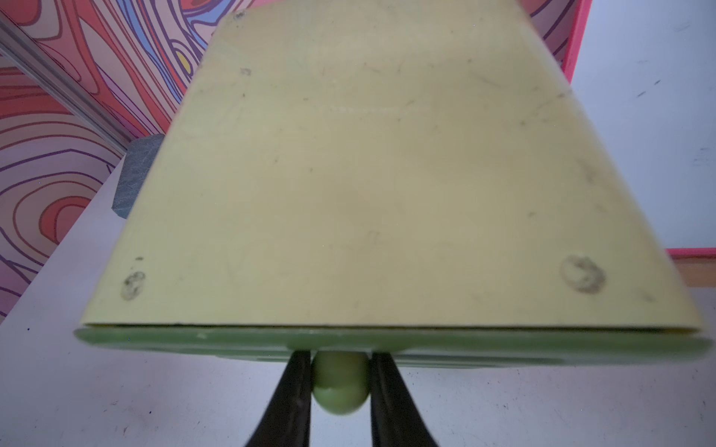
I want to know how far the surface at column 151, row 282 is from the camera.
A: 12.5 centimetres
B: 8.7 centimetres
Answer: B
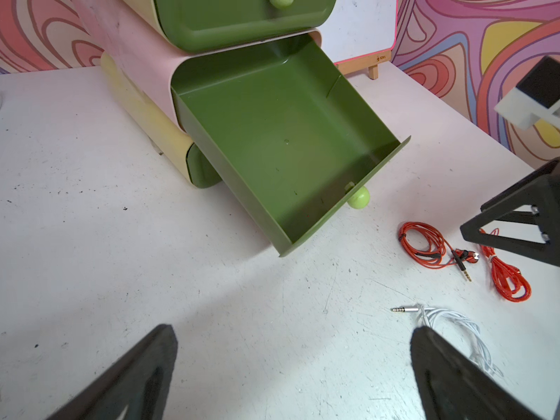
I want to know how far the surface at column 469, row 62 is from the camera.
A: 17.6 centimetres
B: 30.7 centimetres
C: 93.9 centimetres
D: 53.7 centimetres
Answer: D
